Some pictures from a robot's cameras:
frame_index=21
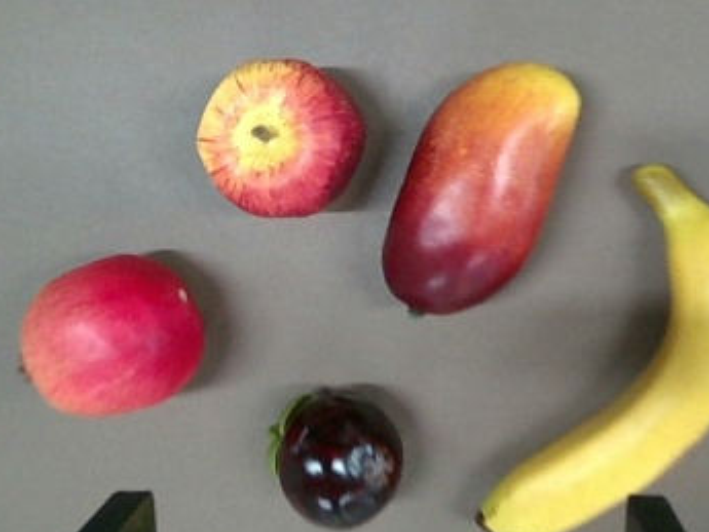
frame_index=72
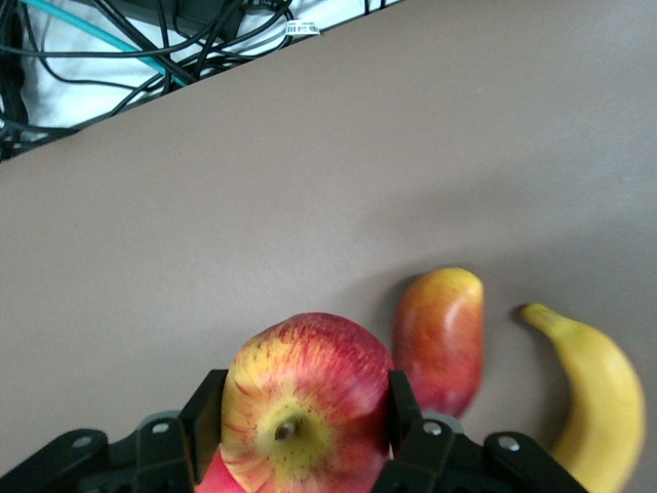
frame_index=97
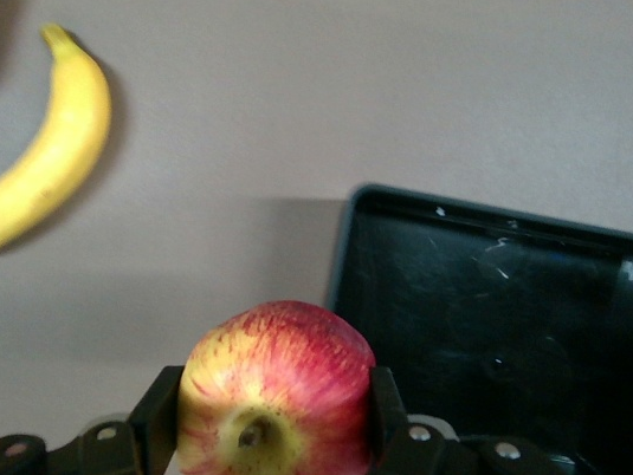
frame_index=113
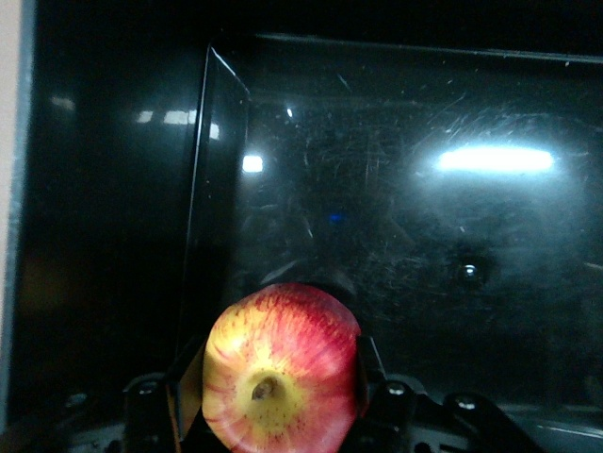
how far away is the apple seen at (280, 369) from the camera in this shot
0.132 m

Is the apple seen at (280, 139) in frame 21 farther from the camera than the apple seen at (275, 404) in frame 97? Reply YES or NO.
YES

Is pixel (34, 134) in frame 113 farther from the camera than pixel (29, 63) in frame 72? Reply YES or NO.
NO

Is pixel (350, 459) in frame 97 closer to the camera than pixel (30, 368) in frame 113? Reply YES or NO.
NO

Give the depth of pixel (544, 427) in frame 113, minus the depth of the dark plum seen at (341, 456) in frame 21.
-0.186 m

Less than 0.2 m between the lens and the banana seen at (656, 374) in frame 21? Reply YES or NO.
NO

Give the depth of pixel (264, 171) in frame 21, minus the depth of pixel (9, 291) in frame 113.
0.237 m

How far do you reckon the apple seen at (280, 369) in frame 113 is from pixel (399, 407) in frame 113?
0.045 m

